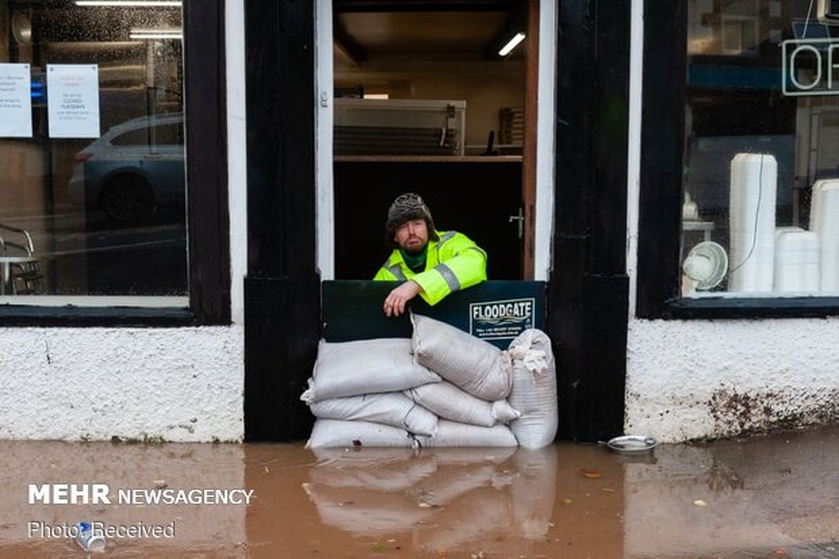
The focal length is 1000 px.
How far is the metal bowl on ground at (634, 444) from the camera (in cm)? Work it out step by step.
Edges: (605, 444), (656, 444)
Actual span ≈ 27.5 cm
Span in the image = 656 - 605 = 51 px
Distance = focal length * actual span / span in the image = 1000 * 27.5 / 51 = 539.2 cm
